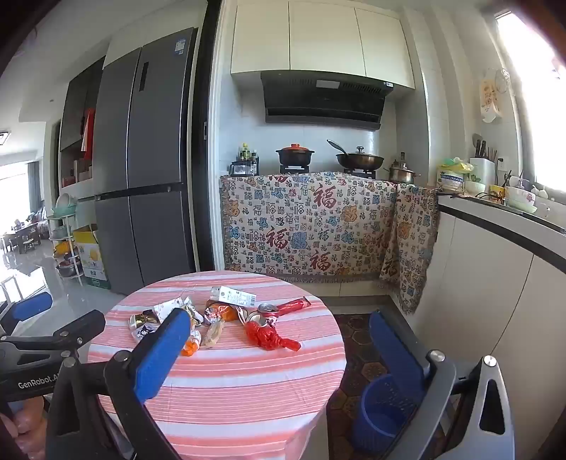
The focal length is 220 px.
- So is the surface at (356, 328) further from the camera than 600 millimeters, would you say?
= Yes
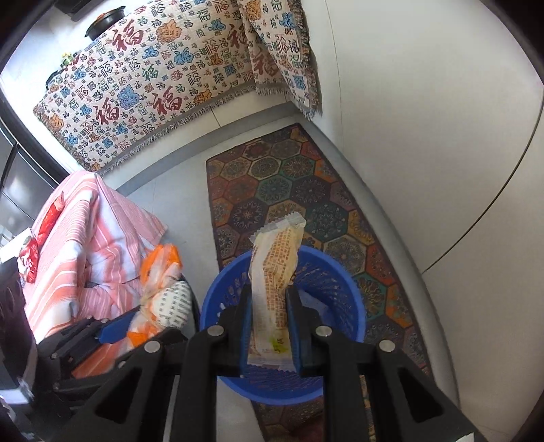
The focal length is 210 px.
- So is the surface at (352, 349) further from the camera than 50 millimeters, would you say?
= Yes
